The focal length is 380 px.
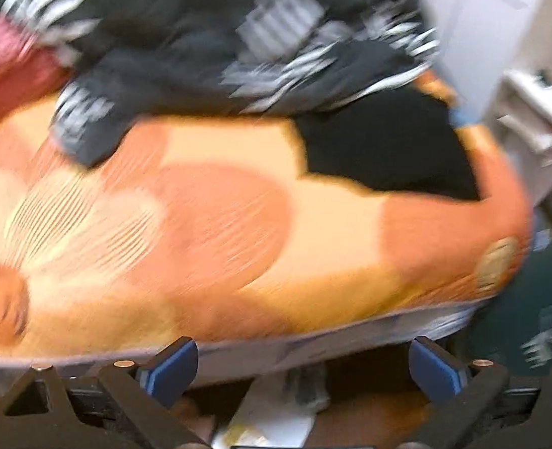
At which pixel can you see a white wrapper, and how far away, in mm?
[272,420], 575 mm

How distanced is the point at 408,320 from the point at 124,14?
0.497m

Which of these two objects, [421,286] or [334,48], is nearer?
[421,286]

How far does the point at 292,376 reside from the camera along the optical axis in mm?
621

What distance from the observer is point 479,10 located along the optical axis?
2.516 ft

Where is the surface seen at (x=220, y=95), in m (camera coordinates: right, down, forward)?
(-0.065, -0.149, 0.418)

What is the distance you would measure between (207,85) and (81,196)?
0.624ft

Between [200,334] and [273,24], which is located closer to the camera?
[200,334]

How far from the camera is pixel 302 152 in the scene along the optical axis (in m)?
0.408

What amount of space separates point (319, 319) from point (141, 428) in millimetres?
281

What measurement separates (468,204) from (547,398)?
374 mm

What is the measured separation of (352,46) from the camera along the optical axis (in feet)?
1.414

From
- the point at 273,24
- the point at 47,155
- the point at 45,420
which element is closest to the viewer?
the point at 45,420

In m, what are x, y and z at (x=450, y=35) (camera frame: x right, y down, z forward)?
(0.491, -0.560, 0.908)

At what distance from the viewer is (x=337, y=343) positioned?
0.387 metres

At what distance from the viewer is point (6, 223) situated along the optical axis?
0.306 meters

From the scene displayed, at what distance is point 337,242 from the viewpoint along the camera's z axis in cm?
34.8

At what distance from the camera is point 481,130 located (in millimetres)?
503
